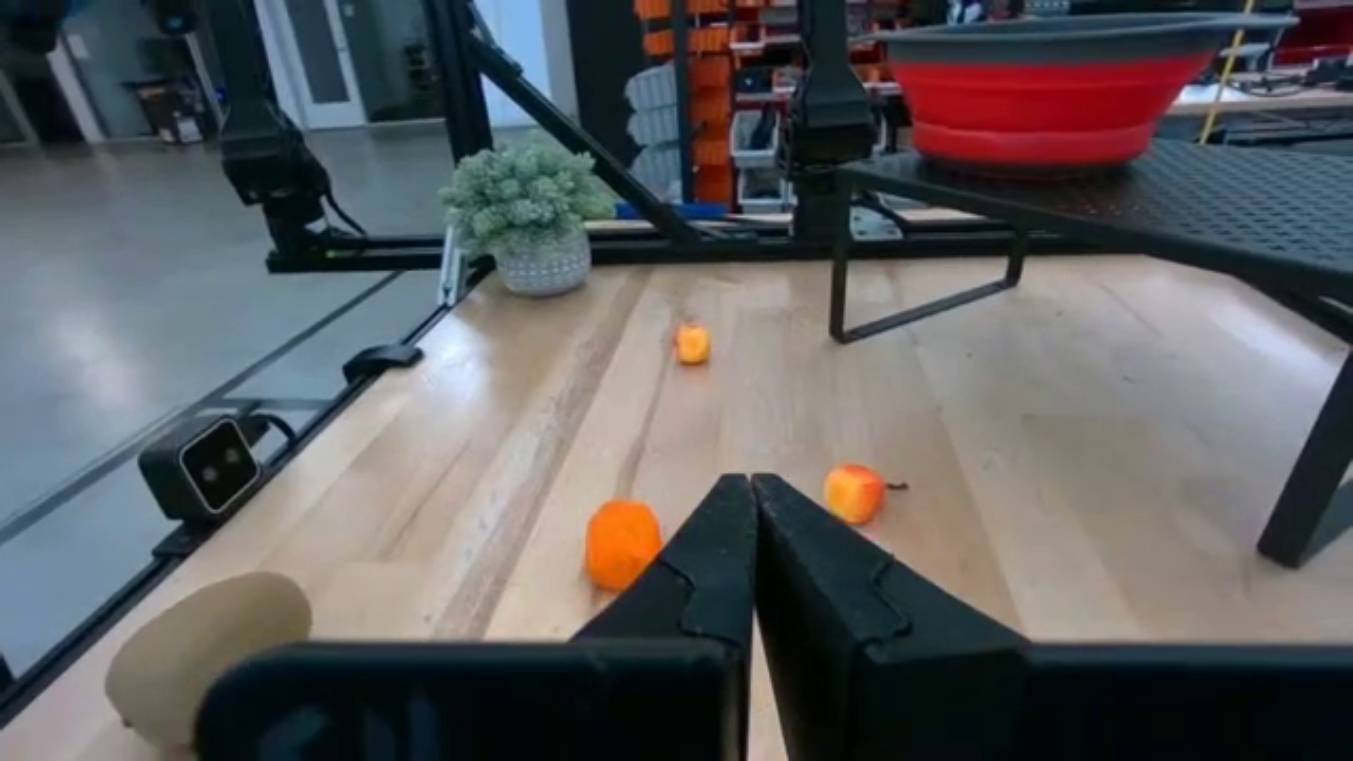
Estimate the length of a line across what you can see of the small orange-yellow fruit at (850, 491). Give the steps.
Physical size ≈ 3.0 cm
Endpoints: (828, 480), (881, 507)
Size in pixels = sqrt((881 - 828)^2 + (507 - 480)^2) = 59 px
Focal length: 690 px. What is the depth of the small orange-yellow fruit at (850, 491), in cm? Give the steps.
Depth = focal length * physical size / size in pixels = 690 * 3.0 / 59 = 35.1 cm
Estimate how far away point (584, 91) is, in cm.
311.7
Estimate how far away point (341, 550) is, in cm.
36.2
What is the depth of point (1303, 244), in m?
0.286
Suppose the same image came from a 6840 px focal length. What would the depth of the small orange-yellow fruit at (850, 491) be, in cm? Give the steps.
Depth = focal length * physical size / size in pixels = 6840 * 3.0 / 59 = 347.8 cm
